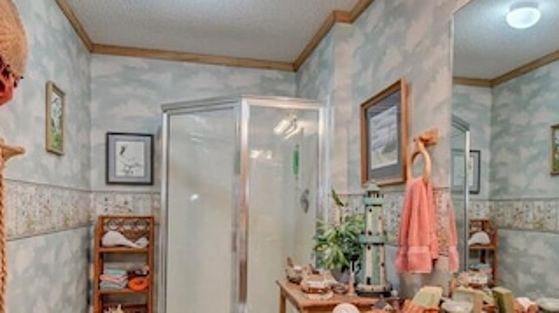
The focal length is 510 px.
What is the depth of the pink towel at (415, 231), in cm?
203.9
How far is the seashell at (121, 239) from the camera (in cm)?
384.6
